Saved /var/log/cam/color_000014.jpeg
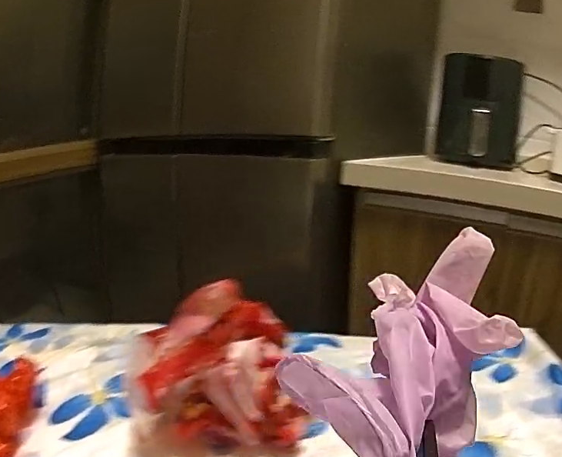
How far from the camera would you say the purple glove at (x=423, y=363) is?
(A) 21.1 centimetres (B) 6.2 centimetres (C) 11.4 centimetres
C
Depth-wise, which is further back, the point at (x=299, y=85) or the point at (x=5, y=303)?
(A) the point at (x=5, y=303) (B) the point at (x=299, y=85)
A
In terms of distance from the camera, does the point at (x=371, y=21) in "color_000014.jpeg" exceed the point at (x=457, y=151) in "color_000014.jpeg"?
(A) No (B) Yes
A
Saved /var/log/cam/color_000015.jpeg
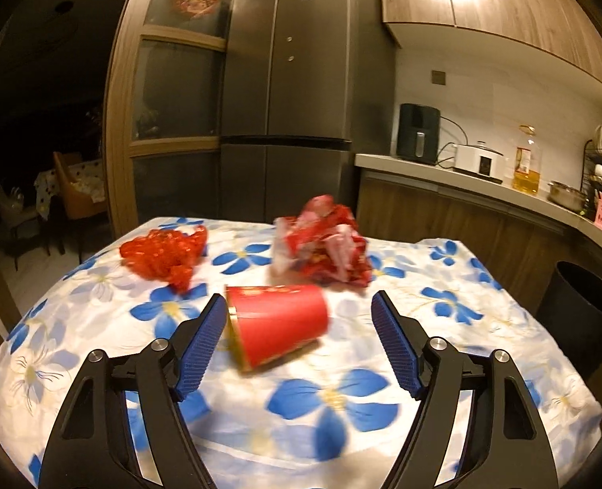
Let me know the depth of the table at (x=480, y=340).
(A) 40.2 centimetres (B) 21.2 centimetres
B
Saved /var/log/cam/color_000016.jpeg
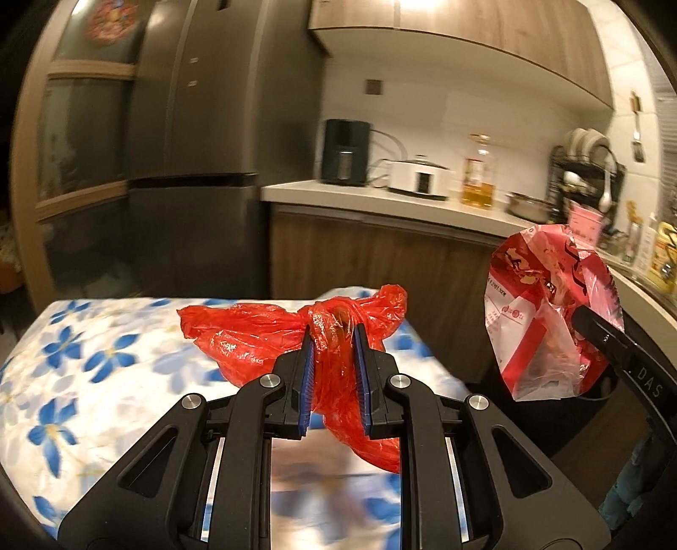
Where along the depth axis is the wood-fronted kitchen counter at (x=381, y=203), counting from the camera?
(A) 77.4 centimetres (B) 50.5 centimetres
A
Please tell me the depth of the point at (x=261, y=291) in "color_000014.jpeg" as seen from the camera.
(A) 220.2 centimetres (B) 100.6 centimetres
B
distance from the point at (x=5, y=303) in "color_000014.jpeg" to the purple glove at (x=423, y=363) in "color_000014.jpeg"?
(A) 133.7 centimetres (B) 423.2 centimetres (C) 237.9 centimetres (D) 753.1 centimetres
A
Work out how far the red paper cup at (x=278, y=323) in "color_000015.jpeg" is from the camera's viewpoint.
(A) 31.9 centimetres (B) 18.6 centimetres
B
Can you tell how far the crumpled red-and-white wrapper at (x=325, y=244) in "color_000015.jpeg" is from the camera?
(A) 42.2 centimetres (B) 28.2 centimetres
B
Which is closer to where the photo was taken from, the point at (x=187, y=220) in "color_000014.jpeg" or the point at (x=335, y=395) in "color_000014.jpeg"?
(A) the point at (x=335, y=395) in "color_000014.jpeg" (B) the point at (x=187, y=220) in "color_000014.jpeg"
A
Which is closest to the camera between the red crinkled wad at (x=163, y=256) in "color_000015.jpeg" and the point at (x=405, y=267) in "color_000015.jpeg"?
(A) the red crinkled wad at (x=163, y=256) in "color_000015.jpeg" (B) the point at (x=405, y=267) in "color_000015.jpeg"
A
